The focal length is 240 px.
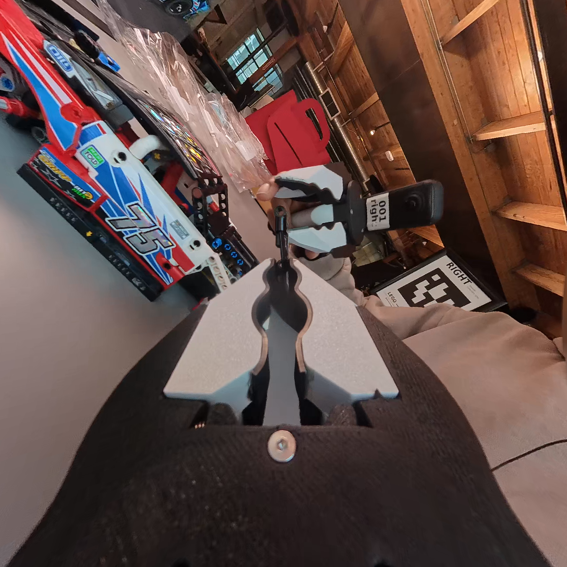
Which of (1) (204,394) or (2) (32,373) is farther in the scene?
(2) (32,373)

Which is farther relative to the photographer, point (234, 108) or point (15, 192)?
point (234, 108)

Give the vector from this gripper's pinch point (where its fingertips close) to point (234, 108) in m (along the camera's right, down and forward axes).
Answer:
(-0.119, -0.409, 0.423)

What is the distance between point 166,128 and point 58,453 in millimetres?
178

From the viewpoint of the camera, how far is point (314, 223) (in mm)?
270

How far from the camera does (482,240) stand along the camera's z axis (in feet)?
13.069

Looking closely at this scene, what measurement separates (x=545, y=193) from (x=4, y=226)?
4841 millimetres

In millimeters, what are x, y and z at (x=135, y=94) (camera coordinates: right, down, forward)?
(-98, -125, 157)

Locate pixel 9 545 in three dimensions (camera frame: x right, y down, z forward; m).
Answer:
(-0.079, 0.075, 0.068)

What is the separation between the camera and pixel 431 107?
327.7 centimetres

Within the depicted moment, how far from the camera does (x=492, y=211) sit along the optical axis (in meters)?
3.785

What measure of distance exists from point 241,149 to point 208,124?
0.259 ft

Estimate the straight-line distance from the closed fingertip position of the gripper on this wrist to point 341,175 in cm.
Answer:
15.0

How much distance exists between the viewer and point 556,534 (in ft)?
0.520

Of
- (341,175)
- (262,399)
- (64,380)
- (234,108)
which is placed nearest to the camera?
(64,380)

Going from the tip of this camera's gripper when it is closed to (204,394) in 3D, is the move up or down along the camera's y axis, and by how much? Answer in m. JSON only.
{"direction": "down", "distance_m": 0.044}

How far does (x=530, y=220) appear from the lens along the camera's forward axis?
3.215 m

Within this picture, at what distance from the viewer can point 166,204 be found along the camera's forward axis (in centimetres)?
15.0

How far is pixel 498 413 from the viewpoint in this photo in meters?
0.228

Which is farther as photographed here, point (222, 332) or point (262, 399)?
point (262, 399)

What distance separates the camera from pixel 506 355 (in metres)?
0.282

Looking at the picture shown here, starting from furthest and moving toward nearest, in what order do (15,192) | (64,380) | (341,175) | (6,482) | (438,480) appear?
(341,175), (15,192), (64,380), (6,482), (438,480)

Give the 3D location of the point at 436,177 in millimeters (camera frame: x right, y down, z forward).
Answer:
(2519, -1749, 3929)

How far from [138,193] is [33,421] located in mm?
120

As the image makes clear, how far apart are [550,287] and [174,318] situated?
5.327 m

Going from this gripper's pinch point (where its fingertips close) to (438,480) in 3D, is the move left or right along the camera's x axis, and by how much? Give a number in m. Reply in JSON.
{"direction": "right", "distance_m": 0.030}

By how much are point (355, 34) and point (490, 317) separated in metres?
4.879
